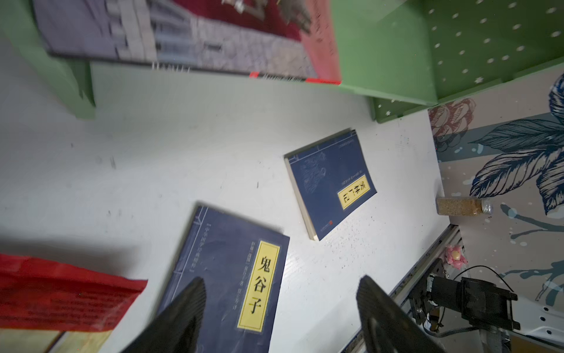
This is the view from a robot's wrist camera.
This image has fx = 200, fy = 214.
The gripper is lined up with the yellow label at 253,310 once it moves three centimetres to the left and sixteen centimetres down.
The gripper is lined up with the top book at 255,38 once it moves two centimetres to the left and ten centimetres up.
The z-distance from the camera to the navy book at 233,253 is twenty-four centimetres.
